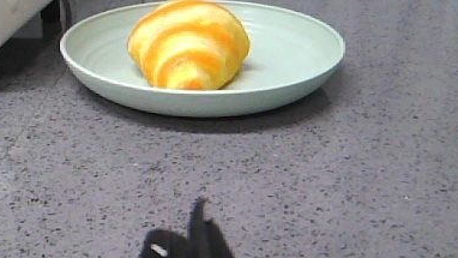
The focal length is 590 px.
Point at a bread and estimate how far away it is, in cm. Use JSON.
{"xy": [190, 43], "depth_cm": 37.3}
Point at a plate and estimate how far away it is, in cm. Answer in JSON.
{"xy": [295, 49], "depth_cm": 44.5}
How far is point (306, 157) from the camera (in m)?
0.320
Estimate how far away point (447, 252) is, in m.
0.249
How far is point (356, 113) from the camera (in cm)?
37.0
